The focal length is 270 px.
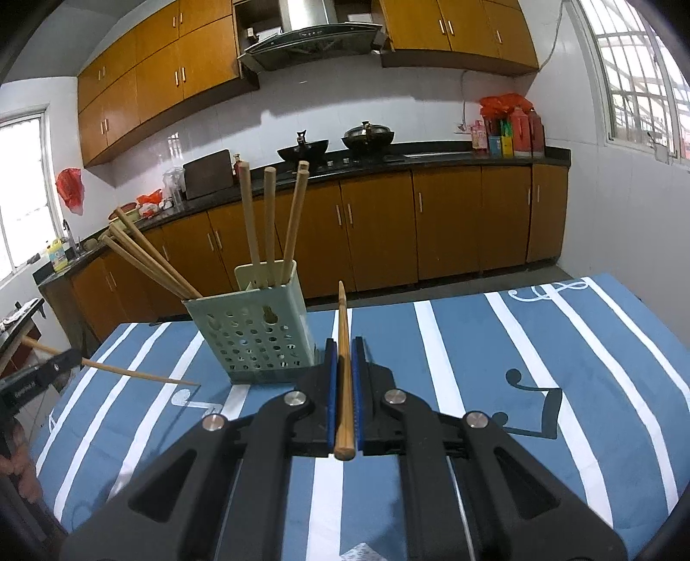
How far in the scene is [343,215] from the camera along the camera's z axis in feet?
4.501

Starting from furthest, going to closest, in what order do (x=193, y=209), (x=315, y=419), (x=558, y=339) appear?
(x=193, y=209) > (x=558, y=339) > (x=315, y=419)

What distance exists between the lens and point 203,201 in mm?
1444

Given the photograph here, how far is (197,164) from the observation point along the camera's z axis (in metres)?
1.653

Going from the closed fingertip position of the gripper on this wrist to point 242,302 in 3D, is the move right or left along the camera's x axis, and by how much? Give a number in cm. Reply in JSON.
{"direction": "left", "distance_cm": 10.4}

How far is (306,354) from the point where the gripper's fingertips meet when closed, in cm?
18.7

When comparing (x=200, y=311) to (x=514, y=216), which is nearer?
(x=200, y=311)

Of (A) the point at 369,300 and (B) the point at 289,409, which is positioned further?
(A) the point at 369,300

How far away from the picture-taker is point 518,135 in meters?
1.296

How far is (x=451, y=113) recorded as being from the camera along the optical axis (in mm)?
1552

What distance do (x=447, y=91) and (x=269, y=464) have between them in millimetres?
2169

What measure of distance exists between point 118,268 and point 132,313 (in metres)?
0.328

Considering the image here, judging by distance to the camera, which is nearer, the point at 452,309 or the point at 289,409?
the point at 289,409

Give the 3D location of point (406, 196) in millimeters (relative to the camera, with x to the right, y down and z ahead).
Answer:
(331, -450, 1323)

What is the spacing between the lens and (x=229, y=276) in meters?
1.526

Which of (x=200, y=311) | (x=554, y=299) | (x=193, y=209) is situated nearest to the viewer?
(x=200, y=311)

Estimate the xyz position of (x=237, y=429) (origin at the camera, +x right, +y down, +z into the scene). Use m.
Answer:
(-0.031, 0.043, 0.064)

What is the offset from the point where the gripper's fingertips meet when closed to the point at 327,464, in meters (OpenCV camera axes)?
(-0.017, 0.144, 0.086)

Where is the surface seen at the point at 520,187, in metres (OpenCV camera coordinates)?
(1.066, -0.565, 1.268)

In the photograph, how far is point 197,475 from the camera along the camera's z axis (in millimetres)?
41

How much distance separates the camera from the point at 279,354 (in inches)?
11.85

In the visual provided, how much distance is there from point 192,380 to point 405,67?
2.101 m

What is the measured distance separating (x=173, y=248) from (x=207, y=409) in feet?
4.885

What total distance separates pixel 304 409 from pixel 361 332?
32.3 cm

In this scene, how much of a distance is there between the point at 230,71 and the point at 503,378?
183.3cm

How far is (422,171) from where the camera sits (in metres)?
1.257

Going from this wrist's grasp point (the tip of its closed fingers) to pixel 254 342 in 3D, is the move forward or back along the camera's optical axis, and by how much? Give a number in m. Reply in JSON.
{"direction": "forward", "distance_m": 0.160}
